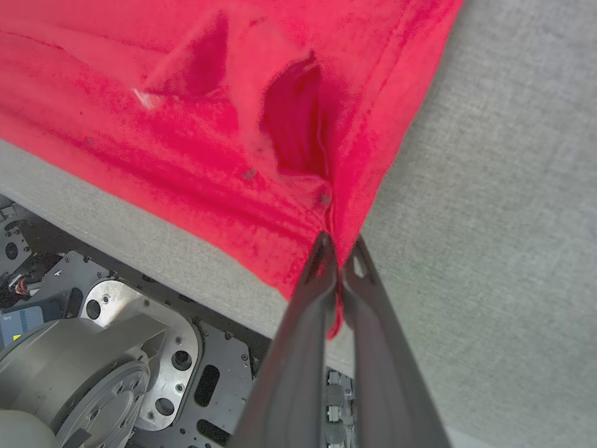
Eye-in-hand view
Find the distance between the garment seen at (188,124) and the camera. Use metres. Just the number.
0.14
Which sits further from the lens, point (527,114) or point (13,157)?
point (13,157)
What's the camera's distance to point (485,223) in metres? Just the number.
0.11
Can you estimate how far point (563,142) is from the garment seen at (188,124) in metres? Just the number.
0.16
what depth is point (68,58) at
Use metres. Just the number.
0.16
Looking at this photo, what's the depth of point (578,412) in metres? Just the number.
0.11
